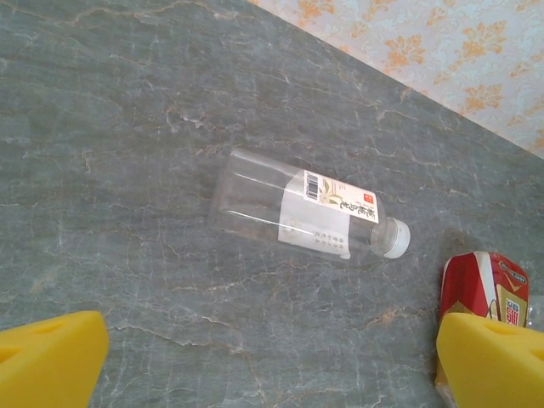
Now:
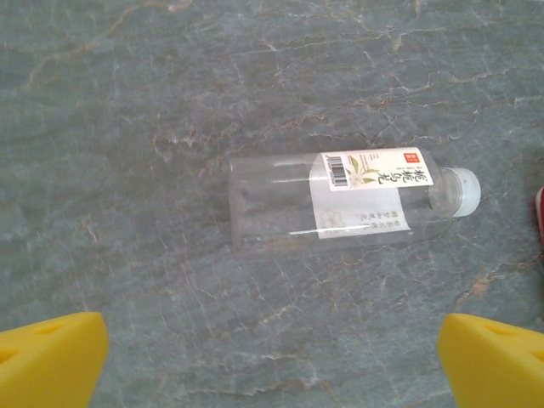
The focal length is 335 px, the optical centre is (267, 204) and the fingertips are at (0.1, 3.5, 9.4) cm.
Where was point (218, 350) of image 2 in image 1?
[167, 299]
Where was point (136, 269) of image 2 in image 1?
[117, 208]
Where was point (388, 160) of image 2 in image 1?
[351, 193]
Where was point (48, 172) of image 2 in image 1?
[65, 100]
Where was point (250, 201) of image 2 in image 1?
[234, 187]
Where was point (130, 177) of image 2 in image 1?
[138, 132]
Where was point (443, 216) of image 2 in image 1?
[376, 252]
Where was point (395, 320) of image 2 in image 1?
[317, 322]
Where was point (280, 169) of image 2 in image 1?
[267, 170]
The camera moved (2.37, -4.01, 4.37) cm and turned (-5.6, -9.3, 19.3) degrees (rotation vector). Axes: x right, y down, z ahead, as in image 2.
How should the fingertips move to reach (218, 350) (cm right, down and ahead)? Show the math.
Same point in image 1: (167, 299)
Lens distortion: small
With the camera's turn undone = (167, 299) rotated by (5.6, 9.3, -19.3) degrees = (254, 280)
Disparity in y = 280 - 350 = -70 px
Pixels from centre = 280 - 204 = 76 px
Depth = (focal length · move down - pixels from centre · move ahead) / disparity = (335 · (-4.01) - 76 · 4.37) / (-70) = (-1343.35 - 332.12) / (-70) = -1675.47 / (-70) = 23.9 cm
Right of the camera = (x - centre x) · depth / focal length = (218 - 267) · 23.9 / 335 = -3.5 cm
Down from the camera = (y - centre y) · depth / focal length = (350 - 204) · 23.9 / 335 = 10.4 cm
From the fingertips = (right, down, depth) - fingertips = (-3.5, 10.4, 23.9) - (0.1, 3.5, 9.4) = (-3.6, 6.9, 14.5) cm
Is that point where the fingertips would close? no
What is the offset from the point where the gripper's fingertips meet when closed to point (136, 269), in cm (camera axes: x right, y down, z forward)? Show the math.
Same point in image 1: (117, 208)
Lens distortion: small
With the camera's turn undone = (117, 208) rotated by (5.6, 9.3, -19.3) degrees = (182, 214)
Disparity in y = 214 - 269 = -55 px
Pixels from centre = 214 - 204 = 10 px
Depth = (focal length · move down - pixels from centre · move ahead) / disparity = (335 · (-4.01) - 10 · 4.37) / (-55) = (-1343.35 - 43.7) / (-55) = -1387.05 / (-55) = 25.2 cm
Right of the camera = (x - centre x) · depth / focal length = (136 - 267) · 25.2 / 335 = -9.9 cm
Down from the camera = (y - centre y) · depth / focal length = (269 - 204) · 25.2 / 335 = 4.9 cm
From the fingertips = (right, down, depth) - fingertips = (-9.9, 4.9, 25.2) - (0.1, 3.5, 9.4) = (-10.0, 1.4, 15.8) cm
Is that point where the fingertips would close? no
